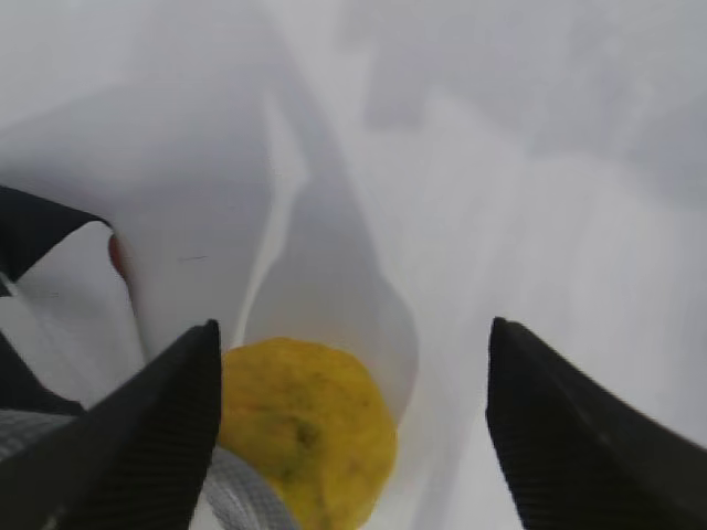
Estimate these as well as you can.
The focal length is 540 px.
Along the tool axis, the pear seen at (308, 426) sits beyond the tool tip by 3.5 centimetres.
Aligning the TCP with the pear seen at (308, 426) requires a shift to the left.
The vertical component of the pear seen at (308, 426)'s offset from the gripper axis, in the wrist image, is 5.2 centimetres down.
